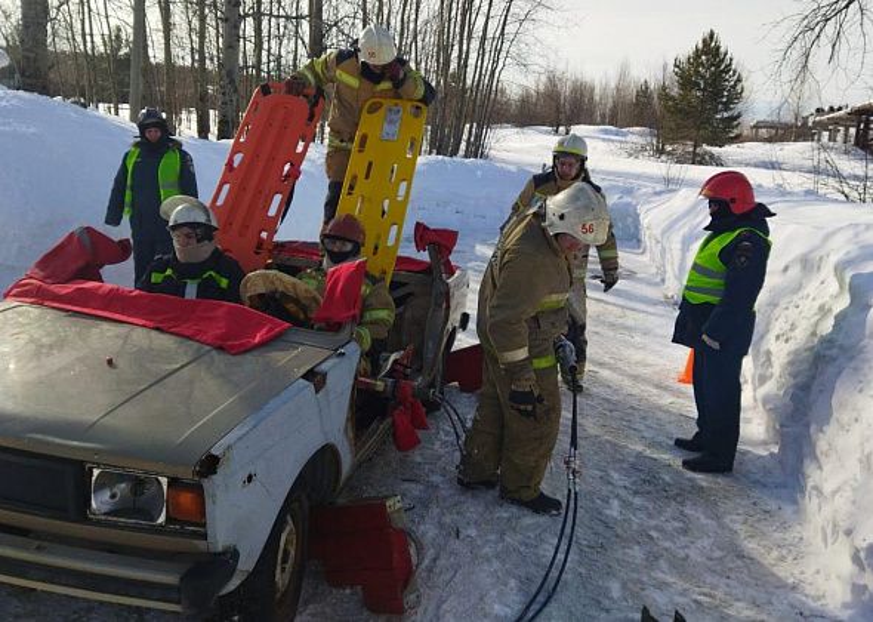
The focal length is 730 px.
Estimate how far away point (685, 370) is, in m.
6.553
